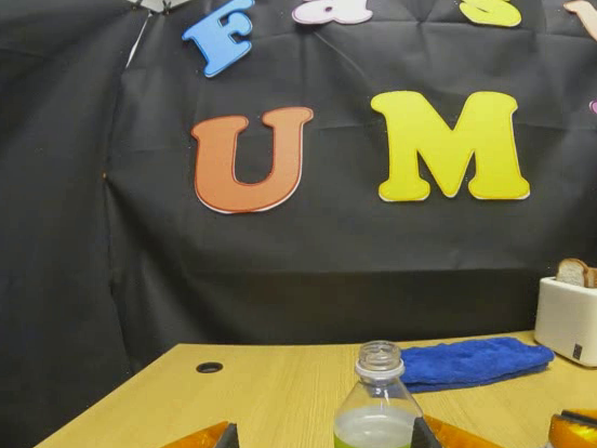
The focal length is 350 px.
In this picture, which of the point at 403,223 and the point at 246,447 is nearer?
the point at 246,447

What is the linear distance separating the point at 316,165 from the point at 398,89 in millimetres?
282

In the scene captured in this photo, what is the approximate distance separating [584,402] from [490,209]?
474 mm

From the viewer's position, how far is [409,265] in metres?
0.671

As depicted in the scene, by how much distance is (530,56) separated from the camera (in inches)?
26.53

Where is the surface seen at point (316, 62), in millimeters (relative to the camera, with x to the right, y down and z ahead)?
(37, -467, 785)

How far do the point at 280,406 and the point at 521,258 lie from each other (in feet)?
1.921

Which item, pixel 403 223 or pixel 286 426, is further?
pixel 403 223

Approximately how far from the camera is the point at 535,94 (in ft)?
2.166

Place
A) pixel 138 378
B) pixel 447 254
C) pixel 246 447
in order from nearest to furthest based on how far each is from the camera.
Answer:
pixel 246 447 → pixel 138 378 → pixel 447 254

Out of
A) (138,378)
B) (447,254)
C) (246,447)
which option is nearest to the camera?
(246,447)

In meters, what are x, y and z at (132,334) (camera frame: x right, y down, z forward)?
(-0.422, 0.295, 0.753)

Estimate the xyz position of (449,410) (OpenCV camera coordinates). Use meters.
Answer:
(0.196, 0.267, 0.353)

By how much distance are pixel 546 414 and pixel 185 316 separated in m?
0.764

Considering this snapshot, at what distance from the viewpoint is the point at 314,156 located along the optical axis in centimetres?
74.6

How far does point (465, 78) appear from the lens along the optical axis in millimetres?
689

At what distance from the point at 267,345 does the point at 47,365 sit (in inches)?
20.46

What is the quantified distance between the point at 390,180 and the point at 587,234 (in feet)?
1.632

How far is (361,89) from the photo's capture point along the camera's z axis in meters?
0.740

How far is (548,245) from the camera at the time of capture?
2.016ft

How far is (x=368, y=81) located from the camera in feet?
2.425

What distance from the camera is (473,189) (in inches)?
26.10
